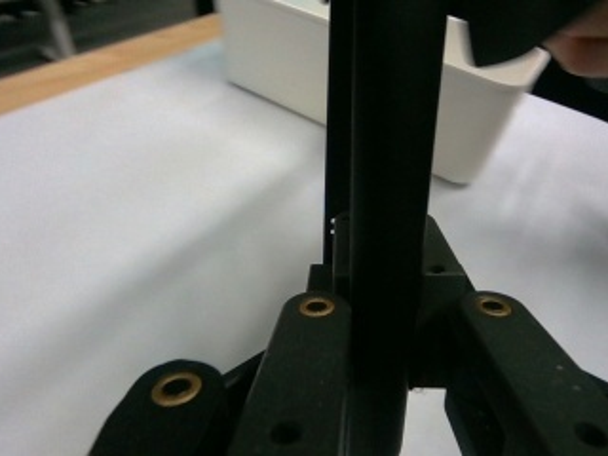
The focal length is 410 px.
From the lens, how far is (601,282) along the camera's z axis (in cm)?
26.9

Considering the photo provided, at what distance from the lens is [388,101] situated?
0.060 m

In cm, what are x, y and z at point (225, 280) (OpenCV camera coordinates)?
(-4.6, 3.1, 25.1)

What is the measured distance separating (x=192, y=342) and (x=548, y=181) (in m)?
0.318

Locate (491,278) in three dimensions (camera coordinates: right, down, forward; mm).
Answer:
(125, 34, 265)

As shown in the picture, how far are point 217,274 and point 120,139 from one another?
0.162 metres

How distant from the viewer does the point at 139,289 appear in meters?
0.243

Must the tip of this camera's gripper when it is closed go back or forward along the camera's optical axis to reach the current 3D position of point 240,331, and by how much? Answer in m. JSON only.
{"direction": "forward", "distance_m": 0.117}

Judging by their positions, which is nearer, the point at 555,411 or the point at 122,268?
the point at 555,411

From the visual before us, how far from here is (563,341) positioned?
234mm

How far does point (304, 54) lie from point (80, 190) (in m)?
0.196

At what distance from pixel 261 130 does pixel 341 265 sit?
0.296 metres

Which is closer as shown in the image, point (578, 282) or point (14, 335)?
point (14, 335)

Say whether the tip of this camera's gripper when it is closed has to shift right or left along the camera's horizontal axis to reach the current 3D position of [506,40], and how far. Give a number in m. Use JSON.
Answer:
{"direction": "right", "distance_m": 0.019}

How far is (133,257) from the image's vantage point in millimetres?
259

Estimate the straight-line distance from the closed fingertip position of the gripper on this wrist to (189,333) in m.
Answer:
0.150

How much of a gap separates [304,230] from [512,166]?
8.27 inches

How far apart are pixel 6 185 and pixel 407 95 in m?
0.320

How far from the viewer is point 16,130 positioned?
1.117 ft

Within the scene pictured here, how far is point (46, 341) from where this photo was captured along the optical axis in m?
0.218

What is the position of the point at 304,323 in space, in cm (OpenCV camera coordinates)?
(0.0, 1.6, 7.0)

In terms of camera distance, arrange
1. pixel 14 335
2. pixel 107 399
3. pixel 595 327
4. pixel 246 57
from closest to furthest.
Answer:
pixel 107 399 < pixel 14 335 < pixel 595 327 < pixel 246 57

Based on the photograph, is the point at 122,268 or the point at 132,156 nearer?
the point at 122,268

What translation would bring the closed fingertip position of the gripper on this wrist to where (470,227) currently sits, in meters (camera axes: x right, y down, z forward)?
(0.104, -0.003, 0.189)

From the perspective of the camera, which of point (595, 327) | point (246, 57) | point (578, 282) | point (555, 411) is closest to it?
point (555, 411)

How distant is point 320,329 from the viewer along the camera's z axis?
0.069 metres

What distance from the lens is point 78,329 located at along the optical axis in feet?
0.732
